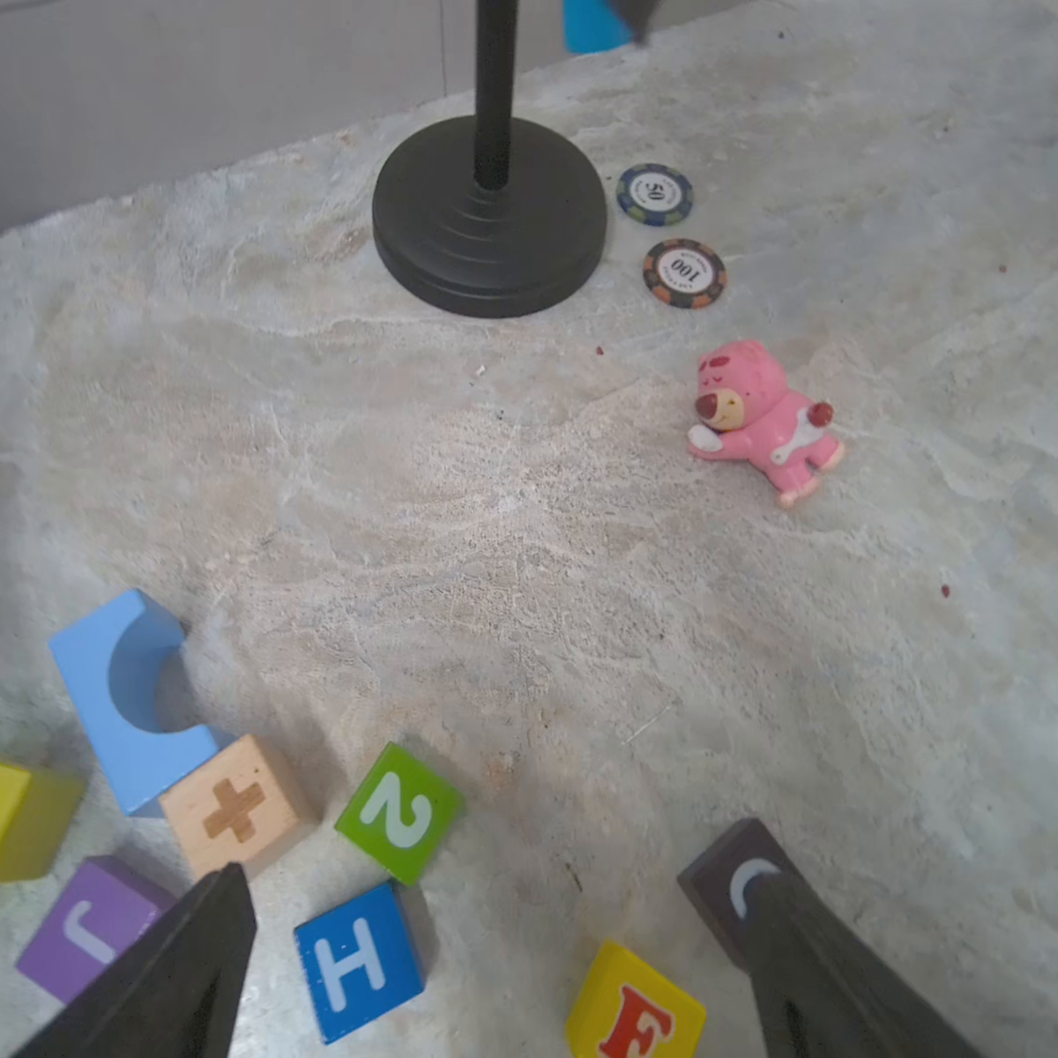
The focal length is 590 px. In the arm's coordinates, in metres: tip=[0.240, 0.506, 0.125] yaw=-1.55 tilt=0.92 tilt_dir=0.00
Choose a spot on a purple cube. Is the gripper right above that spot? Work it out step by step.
Purple cube: at (106, 909)
Spot straight below the gripper: (487, 882)
Offset right in the image ≈ -0.110 m
Offset up in the image ≈ -0.008 m
Image right, in the arm's axes = (cos(yaw), sin(yaw)) = (cos(-1.55), sin(-1.55)) = (0.021, -1.000)
Image up, in the arm's axes = (-sin(yaw), cos(yaw)) = (1.000, 0.021)
Move = offset right · image right + offset up · image up = -0.110 · (0.021, -1.000) + (-0.008) · (1.000, 0.021) = (-0.010, 0.110) m
New position = tip + move = (0.240, 0.506) + (-0.010, 0.110) = (0.230, 0.616) m
Length of the move = √((-0.010)² + 0.110²) = 0.110 m
Lined up (within 0.02 m)? 0.110 ≥ 0.02, so no
